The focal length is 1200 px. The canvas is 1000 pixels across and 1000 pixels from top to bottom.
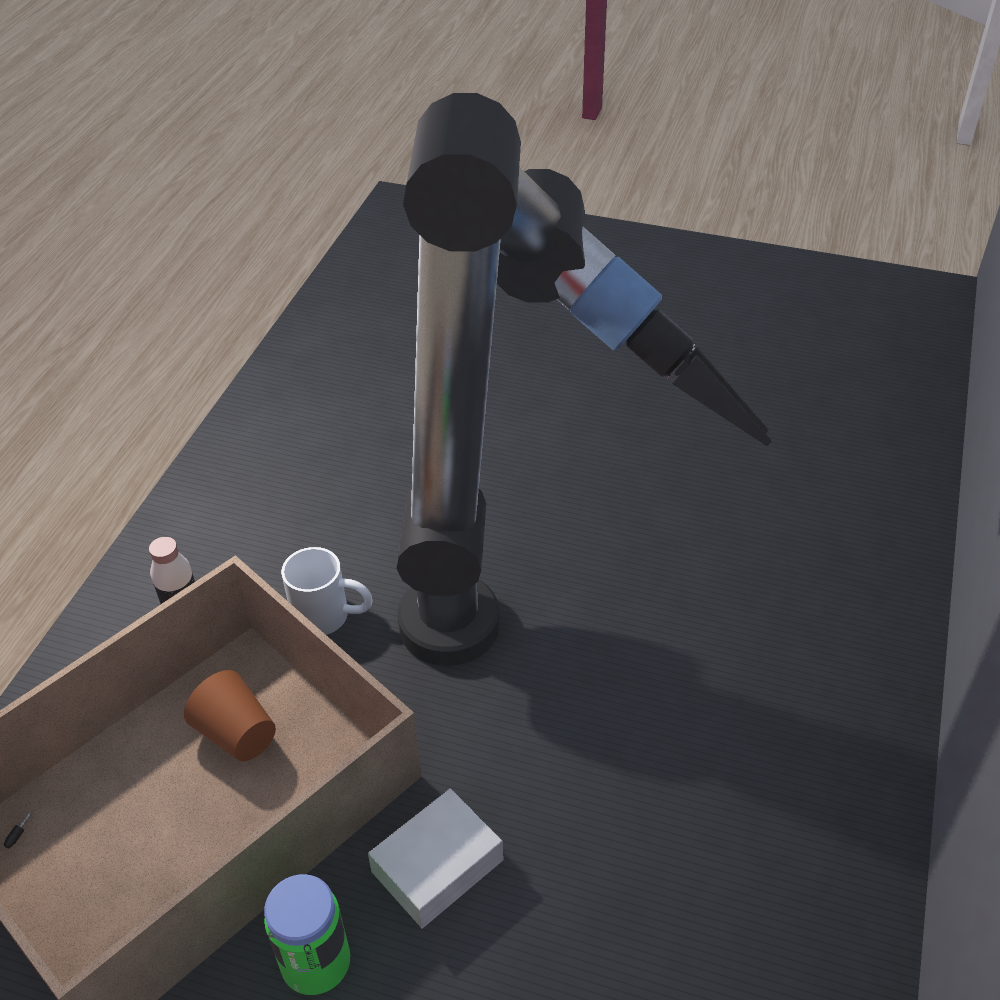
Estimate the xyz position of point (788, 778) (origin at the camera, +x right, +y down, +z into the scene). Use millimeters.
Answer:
(306, 296, 1272)

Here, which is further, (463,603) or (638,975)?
(463,603)

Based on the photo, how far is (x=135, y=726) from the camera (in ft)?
4.36

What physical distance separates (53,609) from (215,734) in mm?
1133

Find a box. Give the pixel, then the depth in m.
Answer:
[436, 857], 1.171 m

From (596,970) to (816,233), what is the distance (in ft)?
7.76

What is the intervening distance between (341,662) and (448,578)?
0.14 m

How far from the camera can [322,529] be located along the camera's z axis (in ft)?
5.04

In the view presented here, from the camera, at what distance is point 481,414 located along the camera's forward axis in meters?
1.16

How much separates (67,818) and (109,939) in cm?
15.0

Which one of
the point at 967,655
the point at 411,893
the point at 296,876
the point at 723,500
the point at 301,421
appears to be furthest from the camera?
the point at 301,421

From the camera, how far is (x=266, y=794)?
4.154ft

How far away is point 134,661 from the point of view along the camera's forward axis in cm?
130.3

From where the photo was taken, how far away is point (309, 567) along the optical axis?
1423 millimetres

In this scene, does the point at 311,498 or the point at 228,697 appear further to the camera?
the point at 311,498

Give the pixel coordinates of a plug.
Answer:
(16, 833)

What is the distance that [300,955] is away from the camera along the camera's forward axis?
3.455 feet

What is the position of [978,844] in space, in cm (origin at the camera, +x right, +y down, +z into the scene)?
(39.9, 28.7, 99.9)

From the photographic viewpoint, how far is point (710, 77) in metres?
3.68
